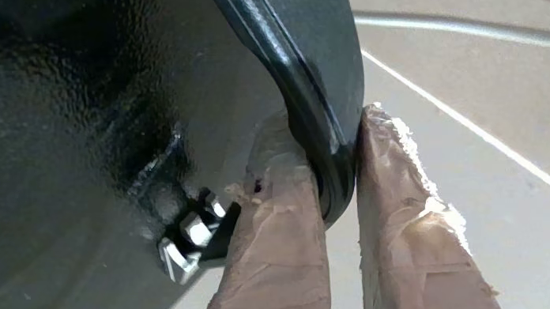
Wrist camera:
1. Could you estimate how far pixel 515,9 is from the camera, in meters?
about 0.318 m
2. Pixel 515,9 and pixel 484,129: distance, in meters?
about 0.178 m
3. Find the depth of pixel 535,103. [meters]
about 0.388 m
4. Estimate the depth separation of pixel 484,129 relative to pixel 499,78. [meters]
about 0.083 m
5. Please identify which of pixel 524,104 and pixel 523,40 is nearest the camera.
pixel 523,40
